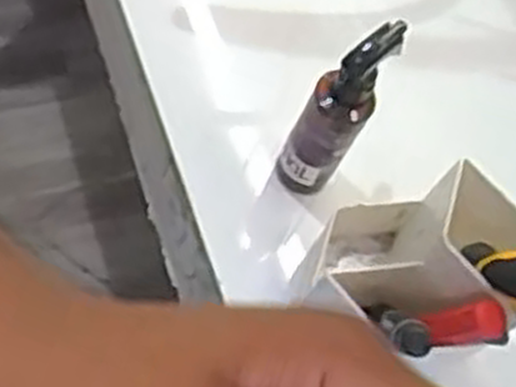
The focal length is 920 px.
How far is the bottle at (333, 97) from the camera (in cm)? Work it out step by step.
Edges: (388, 22), (295, 193)
Actual size ≈ 12.5 cm
Size in the image = √((388 − 295)² + (193 − 22)²) = 195 px
Depth = focal length × actual size ÷ size in the image = 920 × 12.5 ÷ 195 = 59.0 cm
